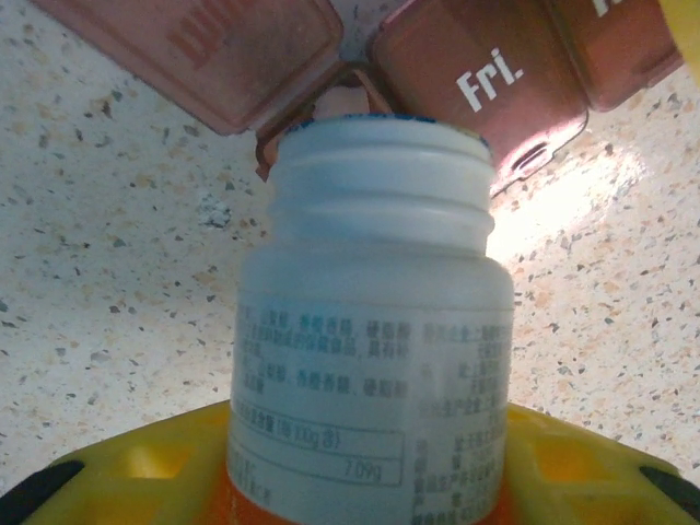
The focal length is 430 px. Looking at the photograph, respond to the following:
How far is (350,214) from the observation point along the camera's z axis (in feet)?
0.187

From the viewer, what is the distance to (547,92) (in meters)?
0.078

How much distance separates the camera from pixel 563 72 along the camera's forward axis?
0.077 metres

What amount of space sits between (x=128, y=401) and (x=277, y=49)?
11.2cm

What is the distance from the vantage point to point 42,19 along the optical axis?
0.284 feet

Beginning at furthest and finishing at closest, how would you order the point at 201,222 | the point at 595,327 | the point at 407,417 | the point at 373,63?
the point at 595,327
the point at 201,222
the point at 373,63
the point at 407,417

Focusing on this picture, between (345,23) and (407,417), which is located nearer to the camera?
(407,417)

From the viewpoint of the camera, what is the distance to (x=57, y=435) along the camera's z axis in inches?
5.16

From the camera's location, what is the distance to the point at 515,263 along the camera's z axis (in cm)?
11.8

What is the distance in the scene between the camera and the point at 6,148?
0.315ft

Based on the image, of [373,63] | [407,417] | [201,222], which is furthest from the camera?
[201,222]

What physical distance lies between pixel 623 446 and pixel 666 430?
0.115 meters

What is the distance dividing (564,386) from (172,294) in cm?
12.5

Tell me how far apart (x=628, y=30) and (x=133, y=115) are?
0.330 ft

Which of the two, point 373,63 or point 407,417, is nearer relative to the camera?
point 407,417

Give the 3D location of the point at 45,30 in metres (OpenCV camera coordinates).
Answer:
(-0.063, -0.048, 0.087)

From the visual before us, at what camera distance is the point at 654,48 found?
7.6cm

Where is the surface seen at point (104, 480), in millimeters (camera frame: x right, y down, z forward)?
(-34, 30, 58)

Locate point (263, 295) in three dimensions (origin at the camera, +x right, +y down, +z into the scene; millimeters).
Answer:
(-12, 5, 59)

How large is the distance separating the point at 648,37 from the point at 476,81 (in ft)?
0.103

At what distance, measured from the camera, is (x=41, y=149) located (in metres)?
0.097

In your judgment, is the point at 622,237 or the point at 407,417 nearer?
the point at 407,417

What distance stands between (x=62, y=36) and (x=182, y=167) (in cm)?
3.4
